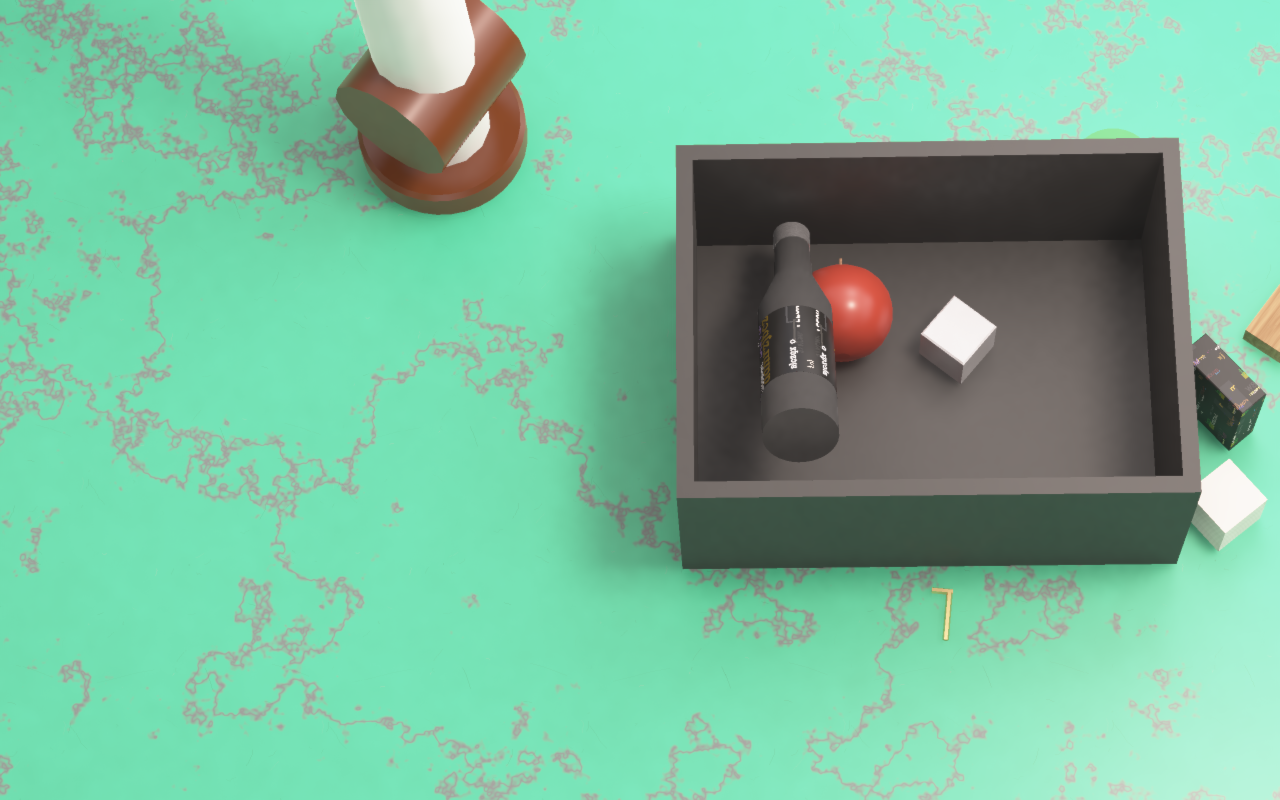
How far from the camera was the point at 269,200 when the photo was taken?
2813 millimetres

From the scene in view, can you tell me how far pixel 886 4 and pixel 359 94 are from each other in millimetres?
491

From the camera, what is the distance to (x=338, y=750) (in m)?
2.631

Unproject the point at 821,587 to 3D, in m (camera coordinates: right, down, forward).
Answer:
(0.147, 0.152, 2.666)

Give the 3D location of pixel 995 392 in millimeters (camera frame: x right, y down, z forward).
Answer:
(294, -6, 2719)

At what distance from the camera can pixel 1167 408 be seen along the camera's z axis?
8.533ft

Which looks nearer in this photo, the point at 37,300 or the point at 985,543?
the point at 985,543

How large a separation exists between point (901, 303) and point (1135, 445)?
0.749 ft

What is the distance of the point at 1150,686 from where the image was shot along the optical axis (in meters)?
2.625

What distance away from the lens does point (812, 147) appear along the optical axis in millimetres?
2623

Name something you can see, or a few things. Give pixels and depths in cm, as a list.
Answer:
- hex key [947,609]: 265.0 cm
- bottle [796,355]: 256.7 cm

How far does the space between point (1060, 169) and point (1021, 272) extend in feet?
0.471

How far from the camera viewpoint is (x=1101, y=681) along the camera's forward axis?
2.628 metres

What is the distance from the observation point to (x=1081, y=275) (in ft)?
9.038

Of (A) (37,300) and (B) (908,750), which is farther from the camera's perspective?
(A) (37,300)

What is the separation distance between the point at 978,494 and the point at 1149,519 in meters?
0.149

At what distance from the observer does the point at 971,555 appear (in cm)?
264.3
